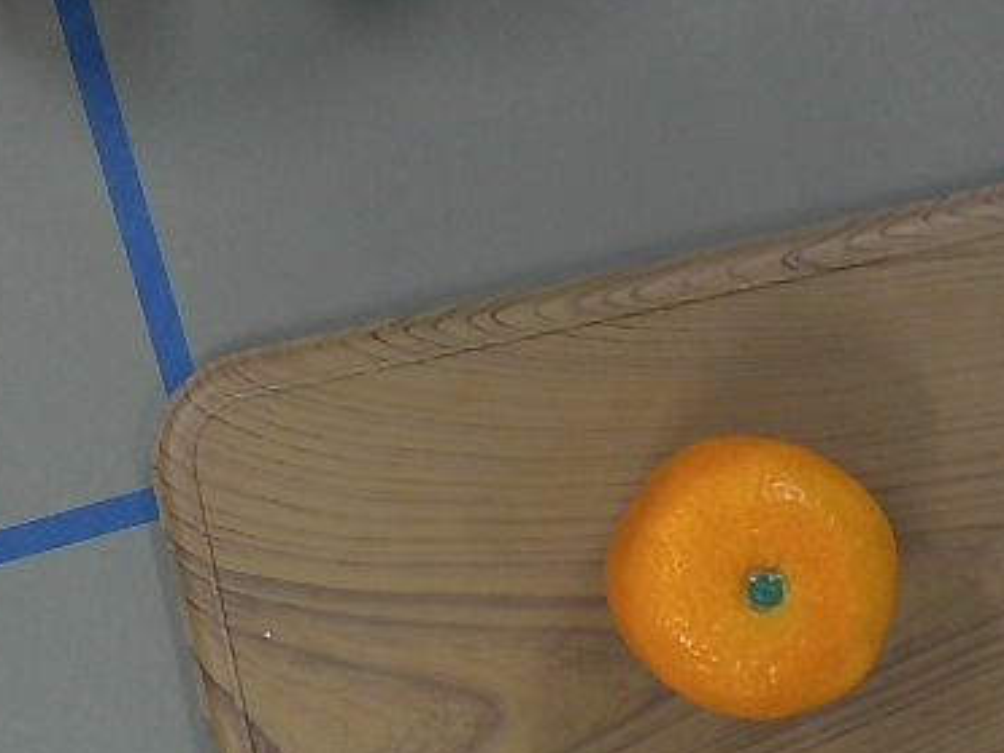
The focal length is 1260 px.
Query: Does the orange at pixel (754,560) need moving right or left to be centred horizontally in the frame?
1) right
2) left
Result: 2
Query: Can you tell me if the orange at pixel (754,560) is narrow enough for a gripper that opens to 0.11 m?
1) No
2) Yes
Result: 2
